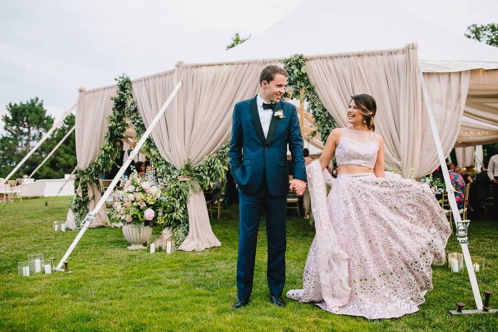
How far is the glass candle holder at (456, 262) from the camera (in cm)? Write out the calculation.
Edges: (455, 252), (455, 272)
Real size ≈ 23.9 cm
Apparent size = 272 − 252 = 20 px
Focal length ≈ 390 px
Depth = focal length × real size / apparent size = 390 × 23.9 / 20 = 466.1 cm
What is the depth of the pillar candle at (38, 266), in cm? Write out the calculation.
Edges: (37, 258), (38, 273)
Real size ≈ 17.0 cm
Apparent size = √((38 − 37)² + (273 − 258)²) = 15 px
Depth = focal length × real size / apparent size = 390 × 17.0 / 15 = 442.0 cm
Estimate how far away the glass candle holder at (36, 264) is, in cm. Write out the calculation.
Edges: (35, 252), (35, 273)
Real size ≈ 23.7 cm
Apparent size = 273 − 252 = 21 px
Depth = focal length × real size / apparent size = 390 × 23.7 / 21 = 440.1 cm
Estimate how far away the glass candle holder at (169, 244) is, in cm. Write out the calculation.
Edges: (168, 234), (169, 254)
Real size ≈ 29.0 cm
Apparent size = √((169 − 168)² + (254 − 234)²) = 20 px
Depth = focal length × real size / apparent size = 390 × 29.0 / 20 = 565.5 cm
